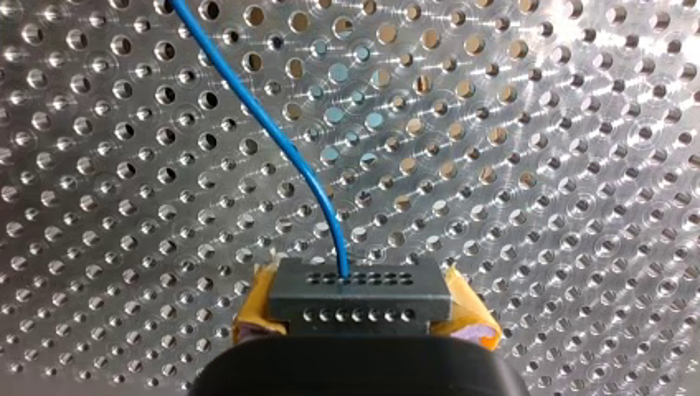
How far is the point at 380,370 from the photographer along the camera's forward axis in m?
0.081

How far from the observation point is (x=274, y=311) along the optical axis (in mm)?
113

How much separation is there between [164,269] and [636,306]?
261 mm

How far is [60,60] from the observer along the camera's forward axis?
233 mm

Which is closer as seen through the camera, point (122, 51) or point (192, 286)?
point (122, 51)

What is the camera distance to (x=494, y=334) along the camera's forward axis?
0.376 feet

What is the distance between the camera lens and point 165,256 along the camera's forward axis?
269 millimetres

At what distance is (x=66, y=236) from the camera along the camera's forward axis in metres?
0.265

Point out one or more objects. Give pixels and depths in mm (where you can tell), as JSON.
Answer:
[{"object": "thin blue cable", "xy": [273, 124]}, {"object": "connector", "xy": [359, 289], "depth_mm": 115}]

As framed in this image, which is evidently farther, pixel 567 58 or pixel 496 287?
pixel 496 287

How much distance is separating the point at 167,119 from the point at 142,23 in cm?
4.4

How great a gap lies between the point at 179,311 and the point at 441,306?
20.8cm

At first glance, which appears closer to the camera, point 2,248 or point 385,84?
point 385,84

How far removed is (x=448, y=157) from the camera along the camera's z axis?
24.7 centimetres

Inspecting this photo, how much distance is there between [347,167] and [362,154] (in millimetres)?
10

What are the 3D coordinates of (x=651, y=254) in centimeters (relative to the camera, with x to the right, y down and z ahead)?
(15.9, 2.3, 26.6)

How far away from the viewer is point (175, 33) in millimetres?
228

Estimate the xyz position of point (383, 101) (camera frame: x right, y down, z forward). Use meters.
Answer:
(0.015, -0.053, 0.238)
